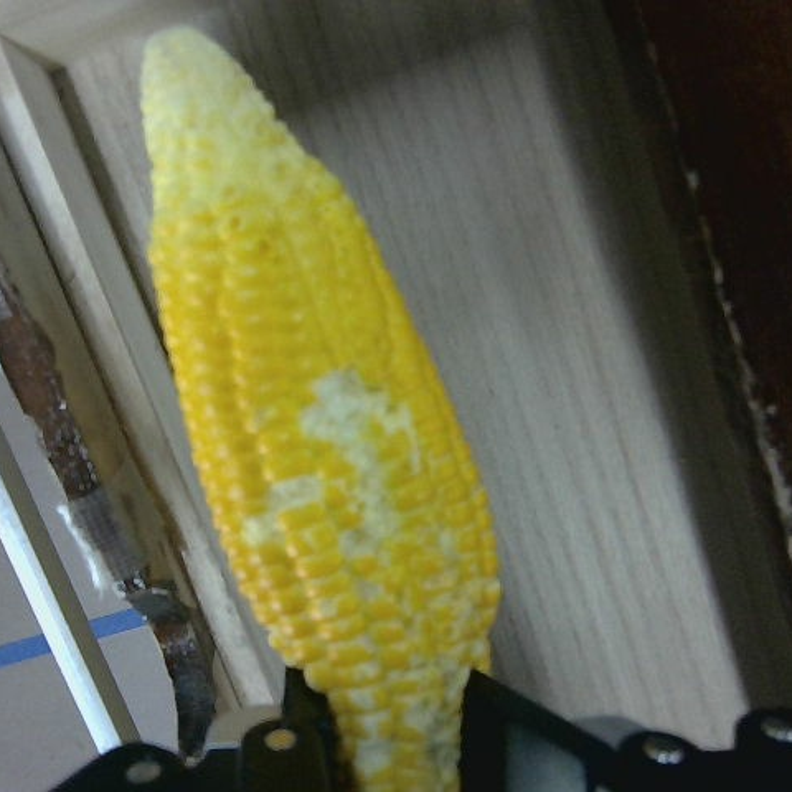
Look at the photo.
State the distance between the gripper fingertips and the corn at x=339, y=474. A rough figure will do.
That's about 6 centimetres.

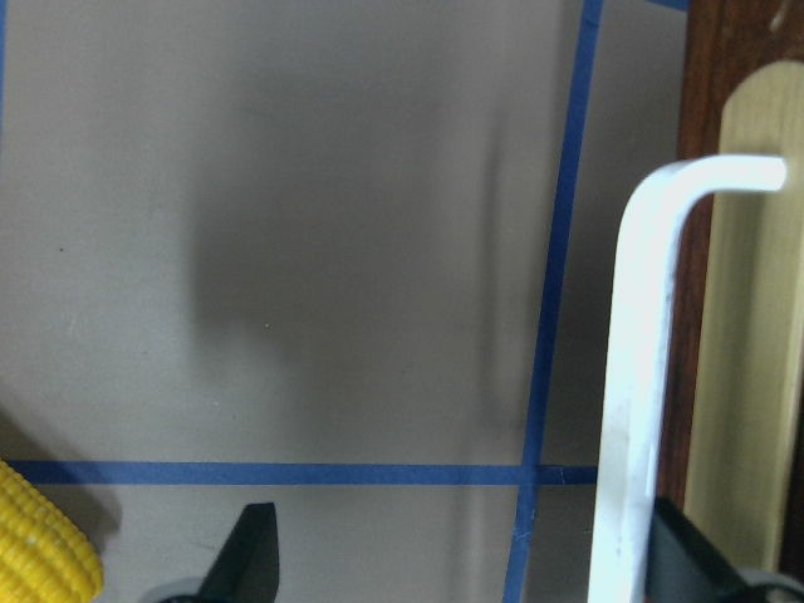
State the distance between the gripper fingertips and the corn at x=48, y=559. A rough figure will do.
That's about 15 centimetres.

